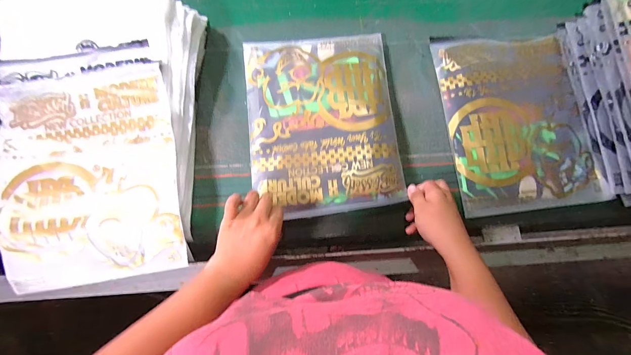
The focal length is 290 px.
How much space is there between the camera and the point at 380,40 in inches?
20.57

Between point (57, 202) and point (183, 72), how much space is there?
26.2 centimetres

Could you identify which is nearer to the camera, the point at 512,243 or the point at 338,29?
the point at 512,243

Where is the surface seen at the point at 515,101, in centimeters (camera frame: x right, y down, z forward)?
(33.5, -12.7, 48.4)

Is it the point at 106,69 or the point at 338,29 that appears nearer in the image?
the point at 106,69

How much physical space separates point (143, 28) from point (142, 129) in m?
0.160

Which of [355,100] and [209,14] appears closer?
[355,100]

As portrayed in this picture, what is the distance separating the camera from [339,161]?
44.9cm

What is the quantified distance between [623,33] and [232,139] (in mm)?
615

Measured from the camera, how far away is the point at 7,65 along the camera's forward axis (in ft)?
1.483

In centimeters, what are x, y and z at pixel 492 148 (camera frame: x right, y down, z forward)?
(29.3, -4.7, 47.9)

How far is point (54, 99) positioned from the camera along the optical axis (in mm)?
447

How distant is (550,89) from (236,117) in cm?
53.7

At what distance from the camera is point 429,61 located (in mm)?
526

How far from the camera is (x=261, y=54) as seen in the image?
50.6cm

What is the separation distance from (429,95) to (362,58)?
0.133 meters

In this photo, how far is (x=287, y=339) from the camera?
0.196m

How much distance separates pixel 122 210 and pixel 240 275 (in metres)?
0.203

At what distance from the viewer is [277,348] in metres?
0.191

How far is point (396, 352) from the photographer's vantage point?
0.609ft

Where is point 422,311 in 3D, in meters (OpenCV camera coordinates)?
(0.078, 0.098, 0.211)
